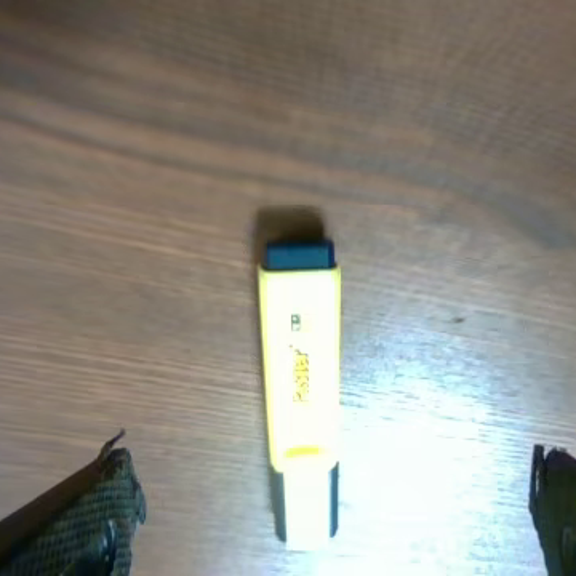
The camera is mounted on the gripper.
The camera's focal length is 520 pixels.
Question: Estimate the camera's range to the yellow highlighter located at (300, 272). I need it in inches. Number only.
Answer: 6.3

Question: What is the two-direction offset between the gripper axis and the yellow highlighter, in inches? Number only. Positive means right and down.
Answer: -0.5, -0.3

